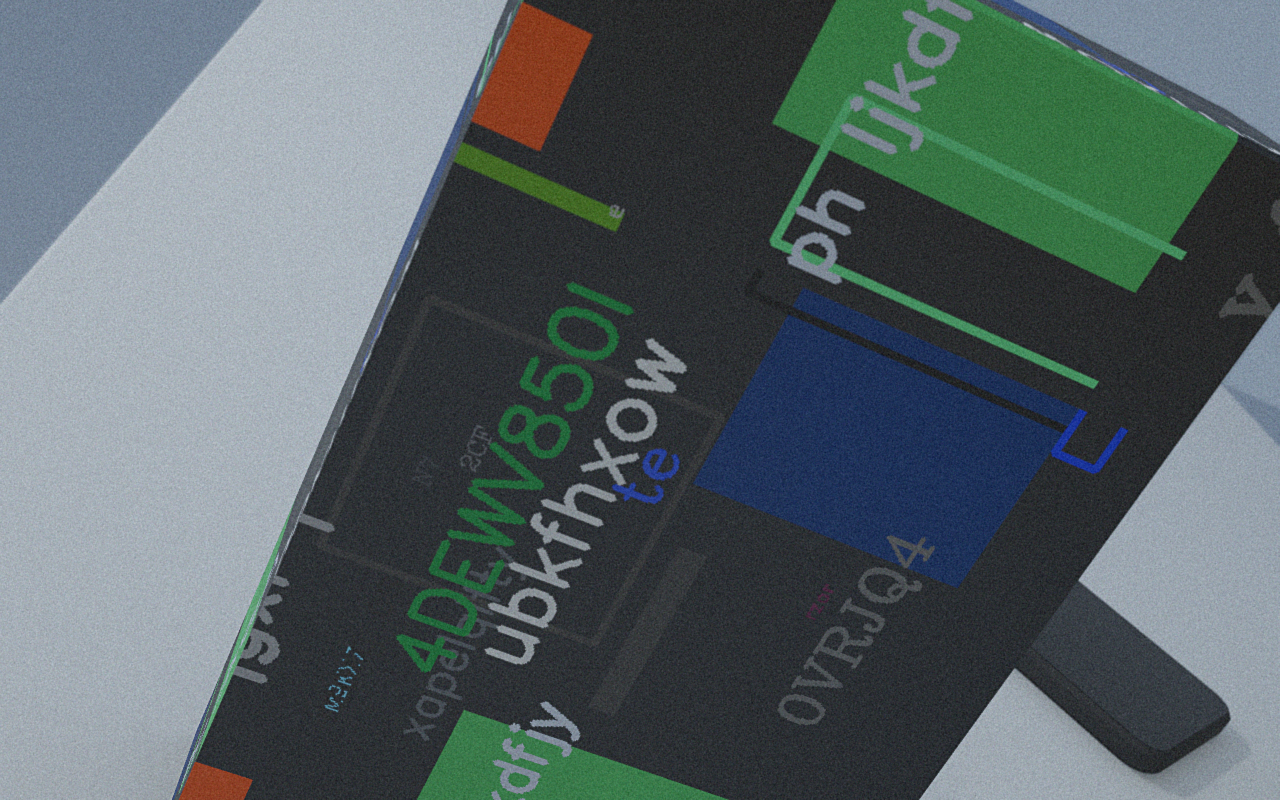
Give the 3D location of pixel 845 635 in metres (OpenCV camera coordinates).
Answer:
(0.028, 0.033, 0.196)

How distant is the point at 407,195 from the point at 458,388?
346 millimetres

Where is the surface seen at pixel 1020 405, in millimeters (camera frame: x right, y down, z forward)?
(49, 1, 181)

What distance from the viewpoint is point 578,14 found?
0.512 ft

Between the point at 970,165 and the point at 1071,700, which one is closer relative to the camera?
the point at 970,165

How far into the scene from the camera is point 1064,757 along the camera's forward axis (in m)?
0.376

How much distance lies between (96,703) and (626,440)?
11.9 cm

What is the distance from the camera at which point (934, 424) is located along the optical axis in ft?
0.595

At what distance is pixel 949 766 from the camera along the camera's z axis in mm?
347

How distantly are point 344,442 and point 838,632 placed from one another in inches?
2.84

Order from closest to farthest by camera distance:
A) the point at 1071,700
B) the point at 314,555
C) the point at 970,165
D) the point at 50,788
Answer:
the point at 970,165 → the point at 314,555 → the point at 50,788 → the point at 1071,700

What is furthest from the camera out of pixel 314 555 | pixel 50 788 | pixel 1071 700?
pixel 1071 700

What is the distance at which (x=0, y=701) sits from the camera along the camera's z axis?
0.232 meters

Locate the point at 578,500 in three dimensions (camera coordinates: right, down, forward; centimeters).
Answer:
(-0.8, 1.3, 18.4)

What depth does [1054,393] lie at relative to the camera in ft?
0.591

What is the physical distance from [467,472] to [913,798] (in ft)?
0.279

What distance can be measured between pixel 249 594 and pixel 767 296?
0.154 meters

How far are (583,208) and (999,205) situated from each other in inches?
1.95

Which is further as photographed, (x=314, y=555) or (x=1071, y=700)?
(x=1071, y=700)

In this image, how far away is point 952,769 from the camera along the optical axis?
13.63 inches

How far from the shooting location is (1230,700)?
45.7 centimetres

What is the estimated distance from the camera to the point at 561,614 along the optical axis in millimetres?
192
